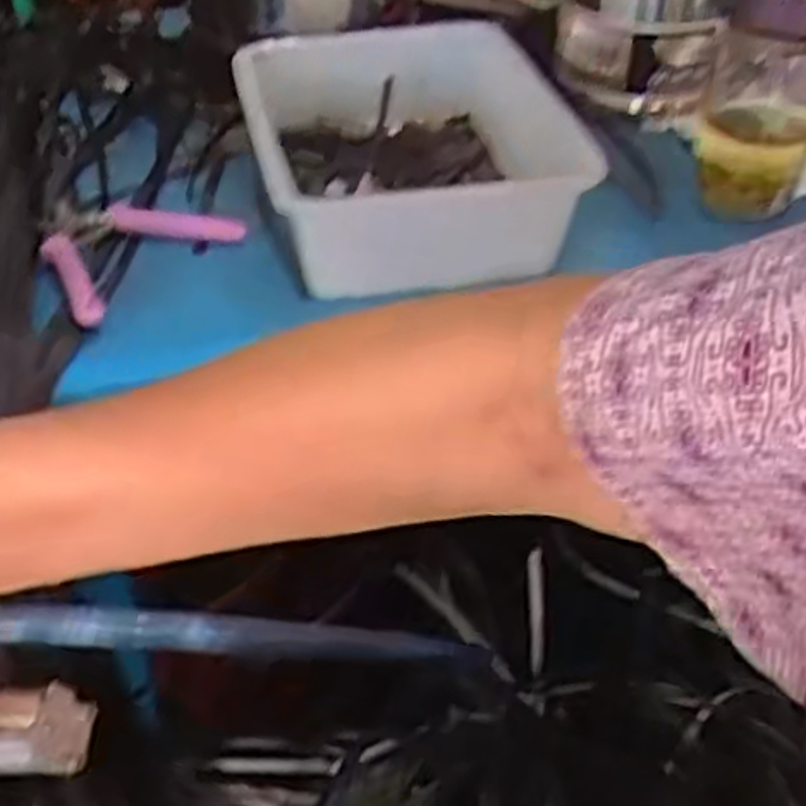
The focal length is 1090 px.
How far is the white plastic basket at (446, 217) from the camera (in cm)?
76.5
